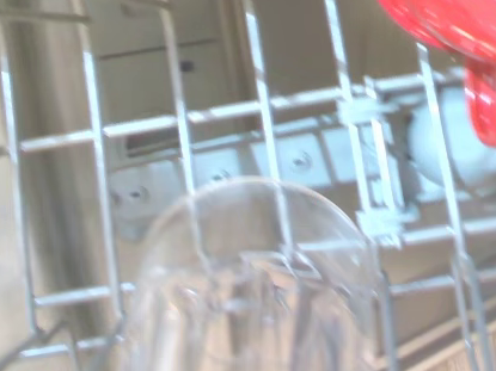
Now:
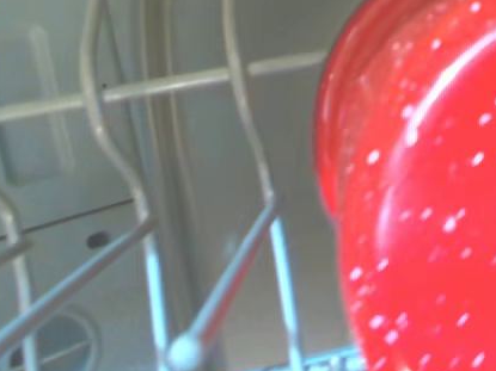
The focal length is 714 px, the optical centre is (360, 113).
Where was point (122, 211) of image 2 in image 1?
[206, 48]
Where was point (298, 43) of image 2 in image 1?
out of view
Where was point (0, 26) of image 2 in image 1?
out of view
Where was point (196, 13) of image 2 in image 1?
out of view
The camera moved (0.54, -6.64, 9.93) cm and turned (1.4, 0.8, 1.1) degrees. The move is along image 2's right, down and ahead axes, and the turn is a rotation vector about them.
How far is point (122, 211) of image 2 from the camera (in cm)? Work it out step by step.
In image 1: (206, 48)
Lens distortion: small
Corrected for the turn = (206, 48) rotated by (-1.4, -0.8, -1.1) degrees = (195, 68)
Parallax in y = 68 - 211 = -143 px
Pixels from centre = 68 - 113 = -45 px
Depth = (focal length * move down - pixels from centre * move ahead) / parallax = (714 * (-6.64) - (-45) * 9.93) / (-143) = (-4740.96 - (-446.85)) / (-143) = -4294.11 / (-143) = 30.0 cm
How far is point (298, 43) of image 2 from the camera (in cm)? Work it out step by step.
In image 1: out of view, so can't triangulate
Estimated depth: about 36.6 cm
